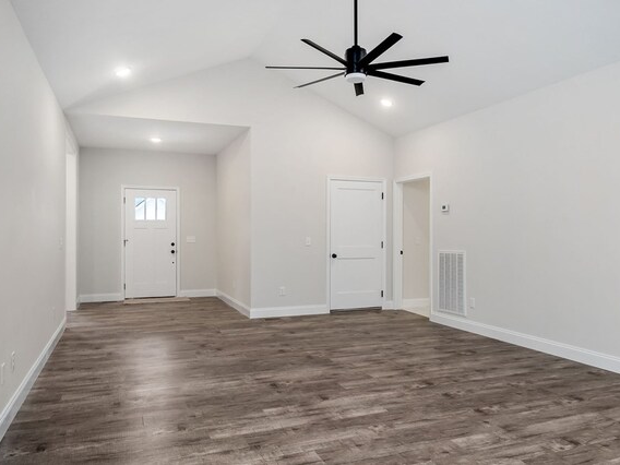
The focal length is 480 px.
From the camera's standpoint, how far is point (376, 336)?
5.71 m

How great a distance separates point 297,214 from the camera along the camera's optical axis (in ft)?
23.5

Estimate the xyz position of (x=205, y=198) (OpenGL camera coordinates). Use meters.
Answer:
(-2.04, 0.67, -9.41)

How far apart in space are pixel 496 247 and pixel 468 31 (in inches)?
95.3

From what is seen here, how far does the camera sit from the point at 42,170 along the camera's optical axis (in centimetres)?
432

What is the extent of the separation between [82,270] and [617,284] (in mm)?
8073

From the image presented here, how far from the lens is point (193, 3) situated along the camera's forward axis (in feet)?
14.3

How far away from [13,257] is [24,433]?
3.71ft

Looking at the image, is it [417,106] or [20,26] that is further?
[417,106]

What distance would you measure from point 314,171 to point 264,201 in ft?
3.01

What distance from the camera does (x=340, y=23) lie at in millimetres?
5261

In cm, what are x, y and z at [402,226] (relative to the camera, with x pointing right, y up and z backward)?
(150, 10, -776)

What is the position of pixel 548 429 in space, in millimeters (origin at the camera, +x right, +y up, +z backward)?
(1481, -1223, -2953)

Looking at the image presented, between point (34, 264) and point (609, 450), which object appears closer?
point (609, 450)

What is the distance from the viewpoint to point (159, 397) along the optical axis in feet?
11.7

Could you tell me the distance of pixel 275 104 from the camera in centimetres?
709

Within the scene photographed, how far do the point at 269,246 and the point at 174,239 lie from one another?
3005 millimetres

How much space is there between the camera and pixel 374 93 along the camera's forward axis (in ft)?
21.4

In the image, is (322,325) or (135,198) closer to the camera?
(322,325)

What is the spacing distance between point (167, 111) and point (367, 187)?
3173 mm

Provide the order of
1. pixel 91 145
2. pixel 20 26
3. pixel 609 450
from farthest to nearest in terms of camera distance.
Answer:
pixel 91 145
pixel 20 26
pixel 609 450

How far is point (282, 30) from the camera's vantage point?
5826 mm

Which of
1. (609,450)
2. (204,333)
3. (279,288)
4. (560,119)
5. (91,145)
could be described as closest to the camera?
(609,450)
